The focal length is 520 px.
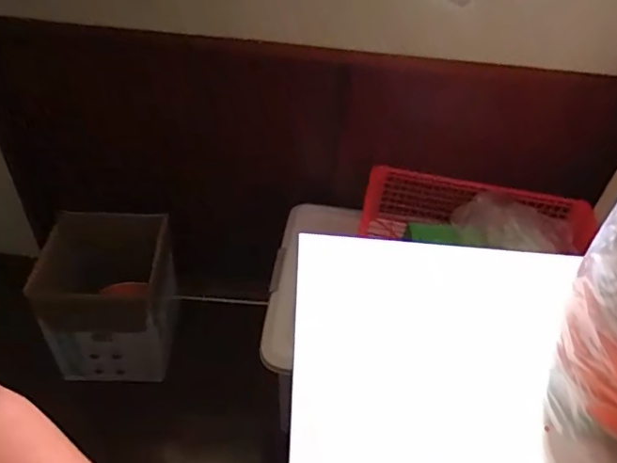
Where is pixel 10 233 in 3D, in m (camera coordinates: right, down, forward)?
(-0.700, 0.006, 1.235)

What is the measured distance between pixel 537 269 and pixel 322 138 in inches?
25.78

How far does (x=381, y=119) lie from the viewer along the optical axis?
114.0cm

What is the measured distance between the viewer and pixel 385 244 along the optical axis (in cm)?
64.6

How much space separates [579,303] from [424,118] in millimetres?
770

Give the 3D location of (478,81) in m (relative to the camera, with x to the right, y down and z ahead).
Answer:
(0.342, -0.302, 1.052)

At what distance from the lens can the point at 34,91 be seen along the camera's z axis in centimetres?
100.5

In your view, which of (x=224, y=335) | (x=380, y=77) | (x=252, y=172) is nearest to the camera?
(x=380, y=77)

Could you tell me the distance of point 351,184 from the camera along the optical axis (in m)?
1.32

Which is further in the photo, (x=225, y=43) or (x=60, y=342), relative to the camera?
(x=60, y=342)

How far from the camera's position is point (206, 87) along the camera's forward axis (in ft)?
3.30

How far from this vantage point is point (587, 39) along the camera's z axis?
1.22 metres

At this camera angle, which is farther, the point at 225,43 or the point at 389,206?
the point at 389,206

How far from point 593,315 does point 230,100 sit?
0.81m

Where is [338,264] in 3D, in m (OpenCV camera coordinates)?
(0.038, 0.042, 0.663)

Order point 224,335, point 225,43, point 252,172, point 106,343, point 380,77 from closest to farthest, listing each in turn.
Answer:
point 225,43 → point 380,77 → point 106,343 → point 252,172 → point 224,335

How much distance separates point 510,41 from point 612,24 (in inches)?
9.21

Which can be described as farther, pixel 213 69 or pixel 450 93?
pixel 450 93

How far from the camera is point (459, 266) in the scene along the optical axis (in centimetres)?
66.1

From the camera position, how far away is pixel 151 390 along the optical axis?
1417mm

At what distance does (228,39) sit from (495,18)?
579 mm

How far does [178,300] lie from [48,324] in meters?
0.38

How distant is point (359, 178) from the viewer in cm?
130.8
